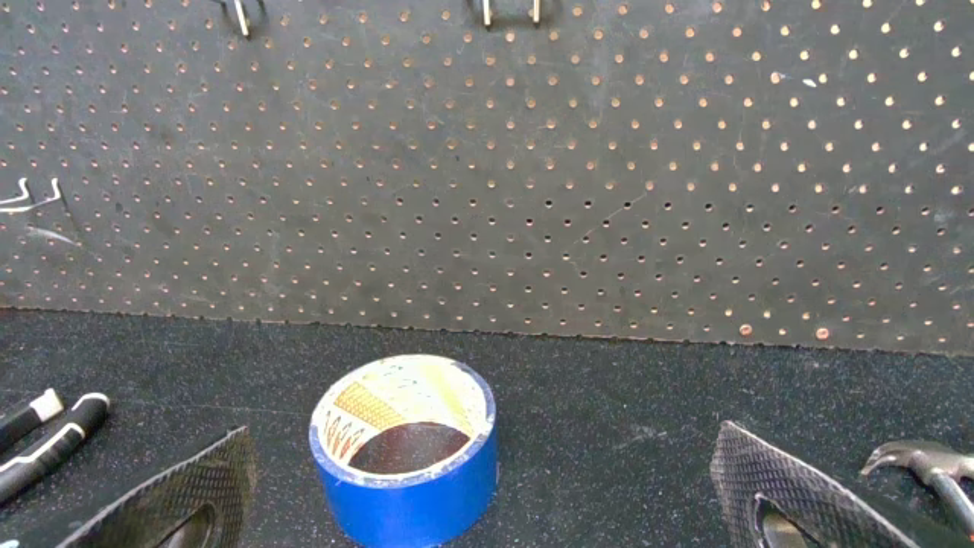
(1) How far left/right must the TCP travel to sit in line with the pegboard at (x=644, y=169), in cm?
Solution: It's 9.7 cm right.
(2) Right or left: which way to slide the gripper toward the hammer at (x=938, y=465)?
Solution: I'd say right.
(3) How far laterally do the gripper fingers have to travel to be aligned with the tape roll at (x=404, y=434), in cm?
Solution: 5.1 cm left or so.
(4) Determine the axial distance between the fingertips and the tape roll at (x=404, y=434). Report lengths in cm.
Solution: Approximately 14.5 cm.
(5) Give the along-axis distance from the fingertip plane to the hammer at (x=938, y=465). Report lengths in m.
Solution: The hammer at (x=938, y=465): 0.109 m.
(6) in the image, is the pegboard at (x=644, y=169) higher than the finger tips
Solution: Yes.
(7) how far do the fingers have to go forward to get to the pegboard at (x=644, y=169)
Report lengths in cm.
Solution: It's 24.0 cm.
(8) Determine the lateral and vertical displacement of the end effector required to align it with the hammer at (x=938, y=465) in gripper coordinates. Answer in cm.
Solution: Shift 22.9 cm right and 12.9 cm down.
